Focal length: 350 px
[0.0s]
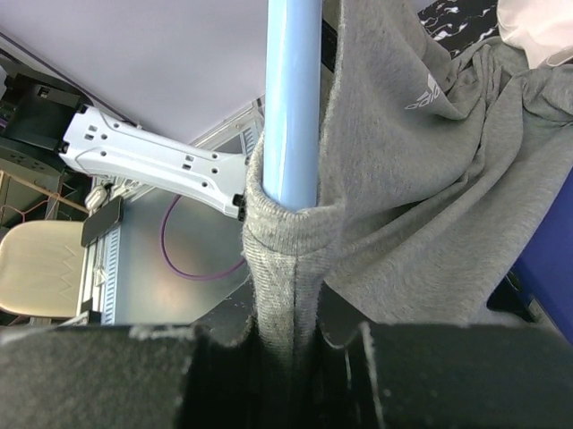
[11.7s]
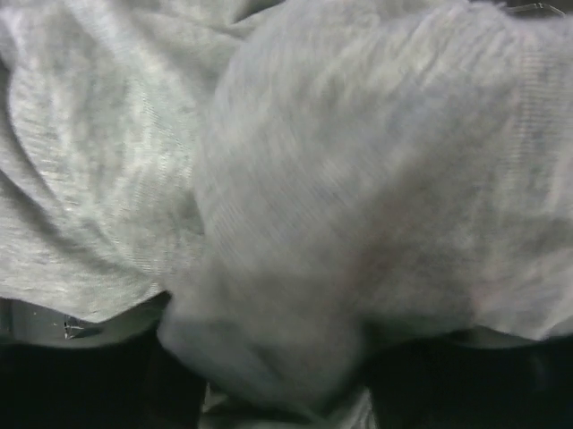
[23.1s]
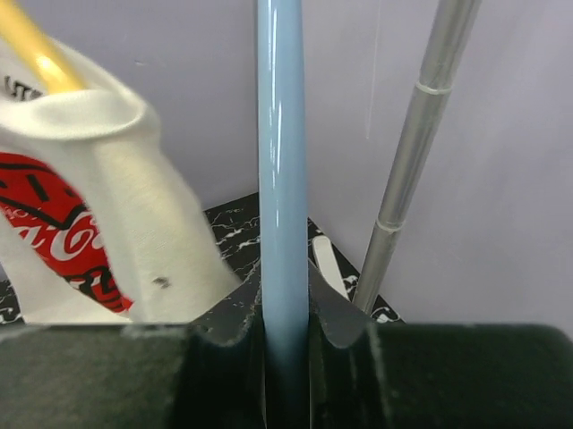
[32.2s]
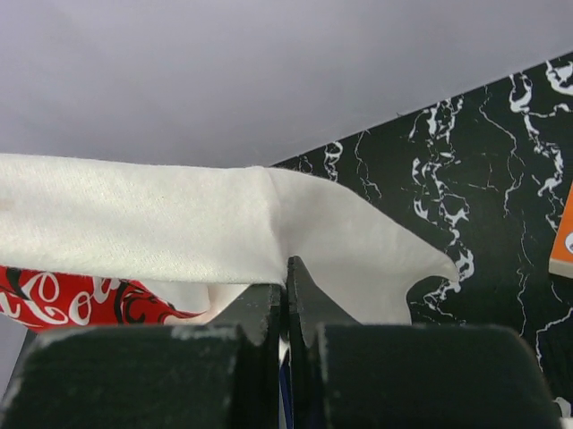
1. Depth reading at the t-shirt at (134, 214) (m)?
Approx. 0.122 m.
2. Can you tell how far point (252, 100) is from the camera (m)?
Approx. 0.426 m.
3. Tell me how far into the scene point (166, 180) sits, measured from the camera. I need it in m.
Approx. 0.128 m.
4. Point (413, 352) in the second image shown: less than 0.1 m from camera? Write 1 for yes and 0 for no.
1
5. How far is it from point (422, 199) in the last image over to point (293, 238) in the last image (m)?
Approx. 0.278 m.
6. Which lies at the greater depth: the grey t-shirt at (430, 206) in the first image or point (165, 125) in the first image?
Point (165, 125) in the first image.
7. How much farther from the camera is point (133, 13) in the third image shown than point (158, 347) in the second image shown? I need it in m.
0.367 m.
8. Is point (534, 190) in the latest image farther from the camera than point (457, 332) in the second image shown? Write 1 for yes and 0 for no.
1
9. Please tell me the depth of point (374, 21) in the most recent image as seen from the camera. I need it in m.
Approx. 0.338 m.
